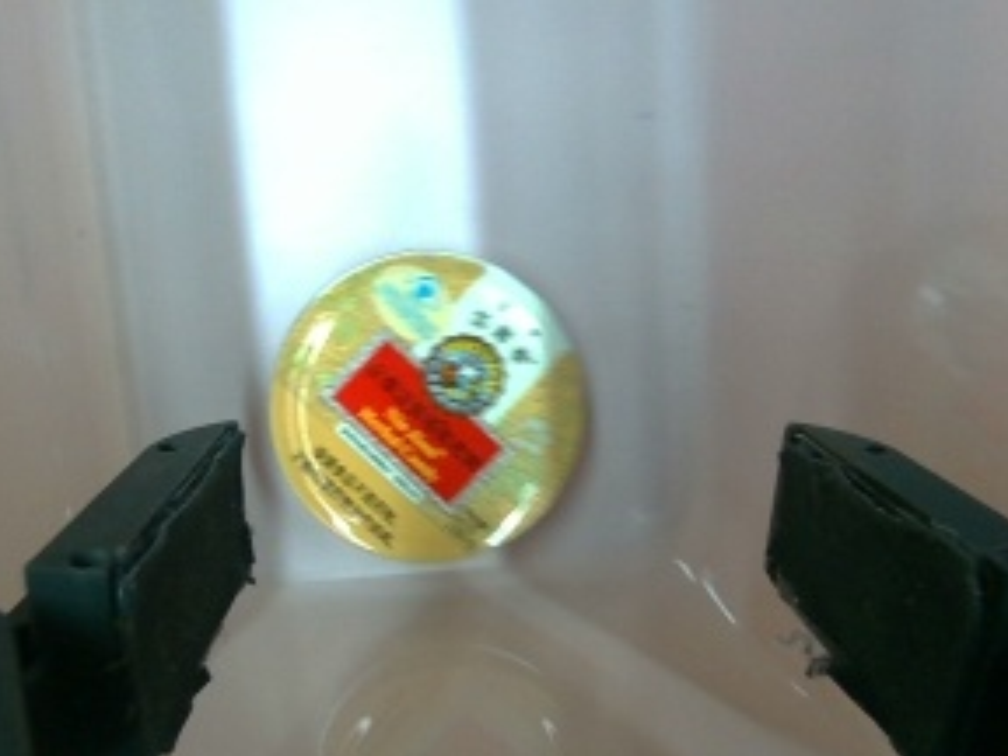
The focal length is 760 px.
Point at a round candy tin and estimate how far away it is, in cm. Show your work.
Position in the image: (428, 393)
Edge pixels: (274, 406), (582, 406)
Size in pixels = 582 - 274 = 308 px
Actual size ≈ 6.8 cm
Depth = focal length · actual size / size in pixels = 760 · 6.8 / 308 = 16.8 cm
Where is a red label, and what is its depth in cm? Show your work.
Position in the image: (439, 442)
Edge pixels: (358, 368), (474, 474)
Size in pixels = √((474 - 358)² + (474 - 368)²) = 157 px
Actual size ≈ 3.5 cm
Depth = focal length · actual size / size in pixels = 760 · 3.5 / 157 = 16.9 cm
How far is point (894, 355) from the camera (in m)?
0.20
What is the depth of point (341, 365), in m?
0.17
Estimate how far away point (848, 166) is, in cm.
18.9
